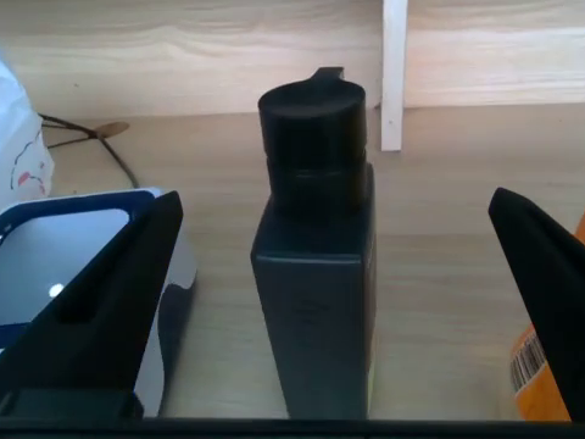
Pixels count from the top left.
1. Let me know the depth of the dark square bottle @ (313, 293). I need it in centimetres.
11.3 cm
2. How far is the dark square bottle @ (313, 293) away from the point at (6, 328), in centimetres?
12.9 cm
3. Estimate how far from the lens the point at (480, 24) is. I need it in centimetres.
35.7 cm
4. Depth comparison between the point at (558, 243) and the point at (406, 249): which is farther?
the point at (406, 249)
